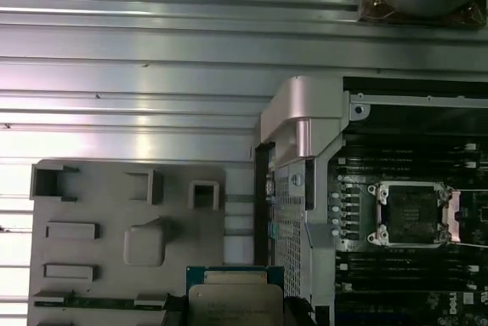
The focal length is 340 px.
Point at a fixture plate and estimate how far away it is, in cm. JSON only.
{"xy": [127, 254], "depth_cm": 24.8}
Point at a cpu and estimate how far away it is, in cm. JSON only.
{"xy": [235, 325], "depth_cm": 15.0}
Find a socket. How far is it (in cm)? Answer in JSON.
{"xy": [411, 214], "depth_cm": 38.2}
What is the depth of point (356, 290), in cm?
37.7
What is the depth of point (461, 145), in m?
0.380
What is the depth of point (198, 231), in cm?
38.8
